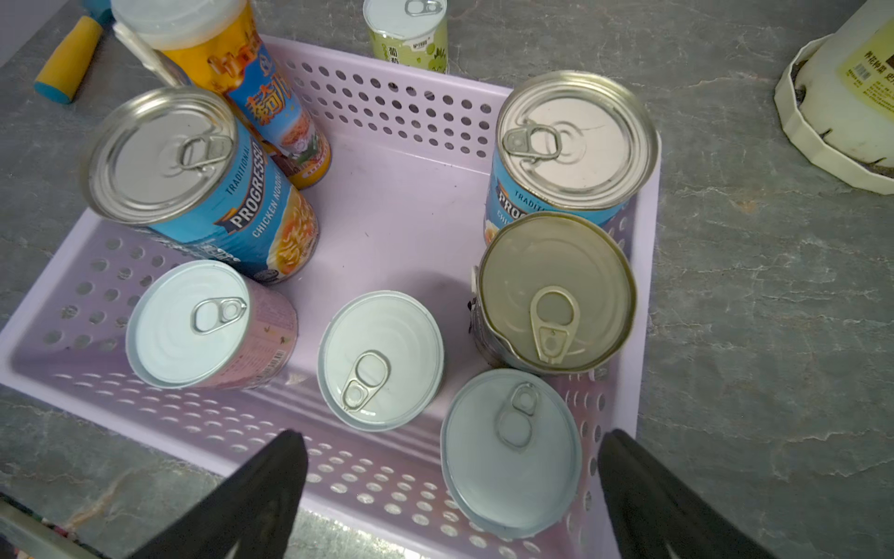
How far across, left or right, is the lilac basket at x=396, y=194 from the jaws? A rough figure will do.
About 5 cm to the left, I think.
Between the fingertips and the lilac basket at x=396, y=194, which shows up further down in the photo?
In the photo, the fingertips appear further down.
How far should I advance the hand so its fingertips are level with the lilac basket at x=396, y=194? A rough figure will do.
22 cm or so.
